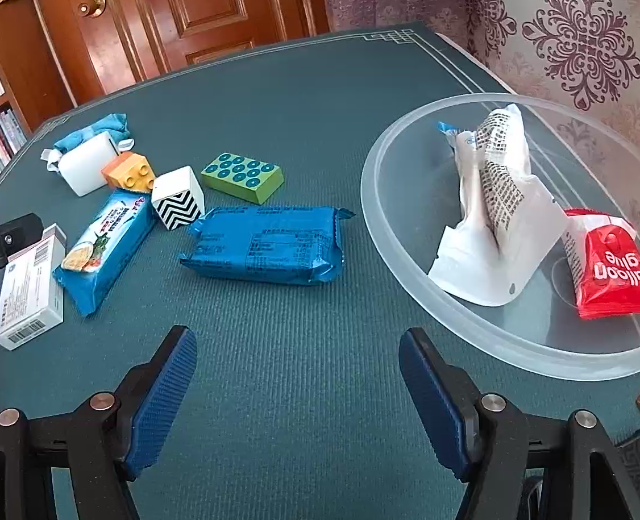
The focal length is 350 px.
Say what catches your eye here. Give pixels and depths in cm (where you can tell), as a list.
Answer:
- red packet [614,274]
- white crumpled pouch [494,217]: 15.8 cm

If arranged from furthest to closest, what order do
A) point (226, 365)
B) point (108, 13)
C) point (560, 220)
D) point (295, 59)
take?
point (108, 13) > point (295, 59) > point (226, 365) > point (560, 220)

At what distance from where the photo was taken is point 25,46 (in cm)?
56.4

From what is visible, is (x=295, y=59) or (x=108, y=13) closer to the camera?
(x=295, y=59)

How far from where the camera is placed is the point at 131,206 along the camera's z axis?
0.232 meters

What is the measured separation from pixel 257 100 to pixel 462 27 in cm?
38.7

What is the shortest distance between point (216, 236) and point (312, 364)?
9.0 cm

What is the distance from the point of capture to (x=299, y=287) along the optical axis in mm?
192

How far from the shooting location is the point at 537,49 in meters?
0.263

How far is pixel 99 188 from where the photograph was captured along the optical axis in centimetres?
29.9

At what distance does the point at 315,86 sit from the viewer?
0.357 m

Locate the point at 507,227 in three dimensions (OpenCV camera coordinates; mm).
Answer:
(89, -14, 148)

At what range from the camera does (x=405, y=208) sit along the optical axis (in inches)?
8.11

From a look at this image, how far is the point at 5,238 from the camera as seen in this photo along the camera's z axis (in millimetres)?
131

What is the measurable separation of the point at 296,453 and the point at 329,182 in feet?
0.585

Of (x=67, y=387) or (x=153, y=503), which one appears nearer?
(x=153, y=503)

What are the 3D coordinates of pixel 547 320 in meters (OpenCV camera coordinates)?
(0.116, 0.032, 0.149)

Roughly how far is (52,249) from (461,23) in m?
0.636
